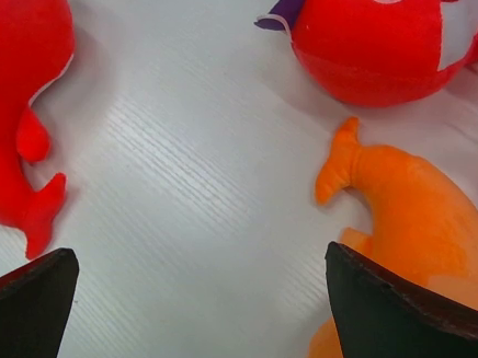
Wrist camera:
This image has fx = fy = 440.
If you removed whichever of the tail fin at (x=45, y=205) or the orange toy is further left in the image, which would remain?
The orange toy.

If the gripper moved sideways into the orange toy, which side of the gripper, left or right, would trail behind the contact, as the camera sees it?
Left.

With respect to the tail fin, does a leftward slide of the gripper in the camera image move it toward it or away from it?
Toward it.

